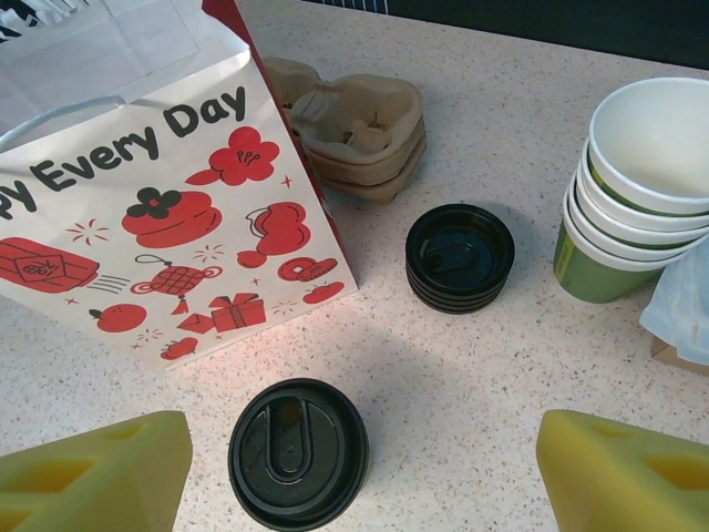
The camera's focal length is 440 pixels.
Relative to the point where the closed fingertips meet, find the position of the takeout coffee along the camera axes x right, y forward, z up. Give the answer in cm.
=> -3.7, 16.6, -7.5
